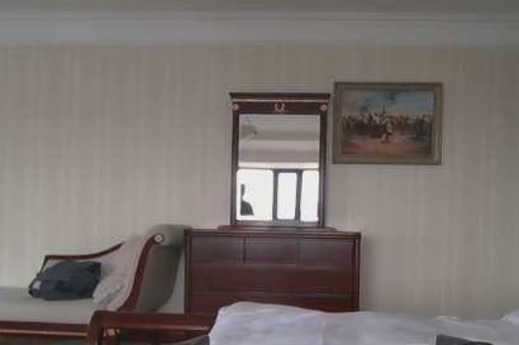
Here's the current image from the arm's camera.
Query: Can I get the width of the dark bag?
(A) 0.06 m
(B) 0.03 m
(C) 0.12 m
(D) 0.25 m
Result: D
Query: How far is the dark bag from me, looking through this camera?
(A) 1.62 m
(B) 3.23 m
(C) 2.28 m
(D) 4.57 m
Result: B
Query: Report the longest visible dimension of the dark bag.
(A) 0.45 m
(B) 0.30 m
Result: A
